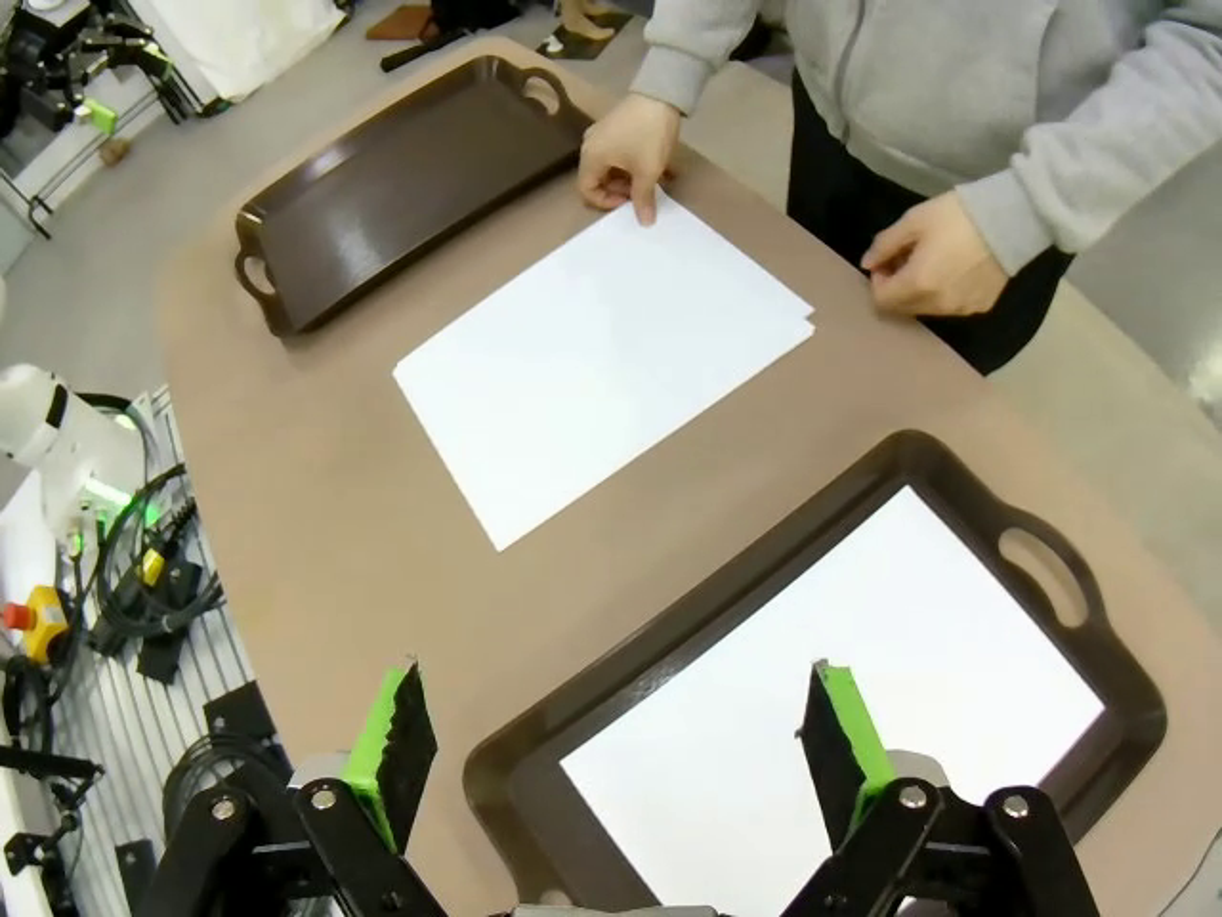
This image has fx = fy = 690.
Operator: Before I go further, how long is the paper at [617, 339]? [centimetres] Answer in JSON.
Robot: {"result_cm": 30.4}
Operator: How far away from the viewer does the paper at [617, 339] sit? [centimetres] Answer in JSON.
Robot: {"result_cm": 55.2}
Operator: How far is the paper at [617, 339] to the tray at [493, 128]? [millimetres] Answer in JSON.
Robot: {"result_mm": 355}
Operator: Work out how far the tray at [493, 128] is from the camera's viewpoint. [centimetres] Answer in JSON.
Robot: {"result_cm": 70.9}
